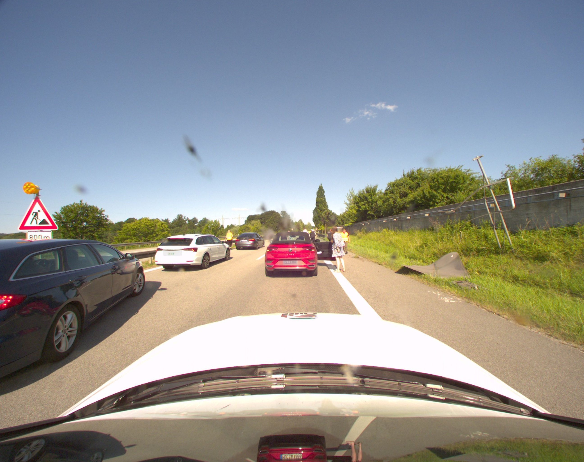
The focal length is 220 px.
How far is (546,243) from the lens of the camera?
22.0 ft

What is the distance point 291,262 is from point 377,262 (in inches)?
201

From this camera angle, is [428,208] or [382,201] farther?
[382,201]

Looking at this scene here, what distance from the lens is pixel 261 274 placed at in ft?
24.3

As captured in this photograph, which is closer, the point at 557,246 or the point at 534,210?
the point at 557,246

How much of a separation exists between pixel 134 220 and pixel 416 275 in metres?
47.5

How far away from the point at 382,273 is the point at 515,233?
18.8ft

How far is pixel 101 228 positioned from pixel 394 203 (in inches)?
1572

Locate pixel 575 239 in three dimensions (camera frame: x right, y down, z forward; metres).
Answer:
(7.71, 0.26, 6.03)

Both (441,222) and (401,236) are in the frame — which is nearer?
(441,222)

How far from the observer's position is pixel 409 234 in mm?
15450

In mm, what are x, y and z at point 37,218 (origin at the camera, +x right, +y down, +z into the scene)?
(-7937, -325, 6708)

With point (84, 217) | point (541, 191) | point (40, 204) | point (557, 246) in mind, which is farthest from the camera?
point (84, 217)

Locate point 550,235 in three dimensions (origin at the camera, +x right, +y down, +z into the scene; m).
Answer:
(7.95, 0.18, 6.82)

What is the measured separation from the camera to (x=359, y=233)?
27.3 m

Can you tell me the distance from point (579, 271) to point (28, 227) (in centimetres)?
1521

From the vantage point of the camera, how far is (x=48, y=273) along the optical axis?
2.62 metres

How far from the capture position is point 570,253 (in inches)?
232

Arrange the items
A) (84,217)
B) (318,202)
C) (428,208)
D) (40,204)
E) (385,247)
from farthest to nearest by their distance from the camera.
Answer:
1. (318,202)
2. (84,217)
3. (428,208)
4. (385,247)
5. (40,204)

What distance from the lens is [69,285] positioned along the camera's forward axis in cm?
281

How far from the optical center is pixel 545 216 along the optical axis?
25.3 ft

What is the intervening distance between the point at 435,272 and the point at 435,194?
1017 cm

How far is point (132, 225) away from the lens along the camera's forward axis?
130 feet
